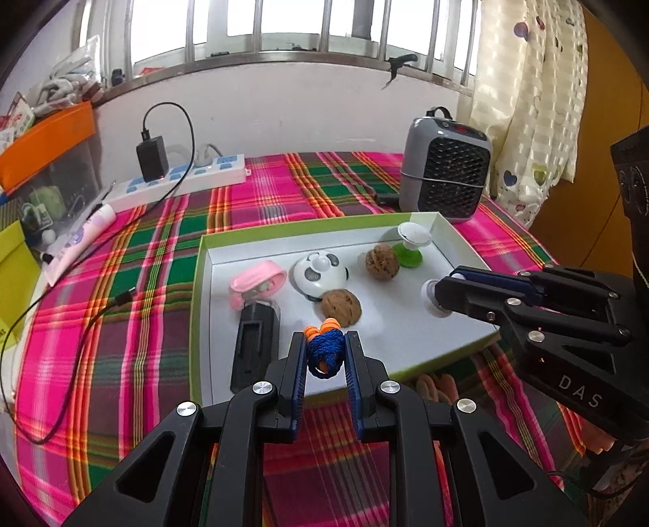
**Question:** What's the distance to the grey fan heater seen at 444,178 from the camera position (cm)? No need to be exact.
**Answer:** That's 24 centimetres.

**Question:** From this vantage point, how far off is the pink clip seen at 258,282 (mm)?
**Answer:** The depth is 175 millimetres.

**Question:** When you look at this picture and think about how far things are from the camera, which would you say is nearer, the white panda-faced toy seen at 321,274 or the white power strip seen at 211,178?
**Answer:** The white panda-faced toy is closer to the camera.

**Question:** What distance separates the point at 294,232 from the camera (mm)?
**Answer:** Depth: 216 millimetres.

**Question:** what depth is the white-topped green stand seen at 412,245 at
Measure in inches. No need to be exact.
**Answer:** Roughly 9 inches.

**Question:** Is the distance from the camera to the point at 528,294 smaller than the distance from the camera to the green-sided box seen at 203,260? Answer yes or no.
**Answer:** yes

